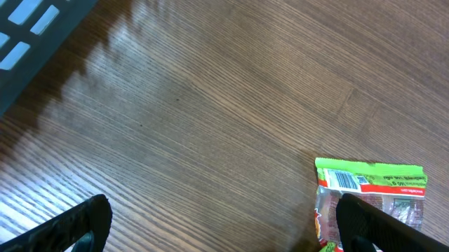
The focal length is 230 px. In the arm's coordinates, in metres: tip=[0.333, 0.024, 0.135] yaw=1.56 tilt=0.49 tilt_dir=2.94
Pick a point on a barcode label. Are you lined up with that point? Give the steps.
Barcode label: at (342, 179)
Where the gripper would land: (209, 161)
Gap right in the picture ~ 0.149 m
Gap up in the picture ~ -0.019 m
Picture right, in the arm's axes = (cos(yaw), sin(yaw)) = (cos(1.56), sin(1.56)) = (0.011, 1.000)
Picture up, in the arm's axes = (-sin(yaw), cos(yaw)) = (-1.000, 0.011)
Move = gap right * picture right + gap up * picture up = 0.149 * (0.011, 1.000) + (-0.019) * (-1.000, 0.011) = (0.021, 0.149) m
Goal = tip + move = (0.333, 0.024) + (0.021, 0.149) = (0.354, 0.173) m
Length of the move = sqrt(0.021**2 + 0.149**2) = 0.150 m
Lined up (within 0.02 m)? 0.150 >= 0.02, so no
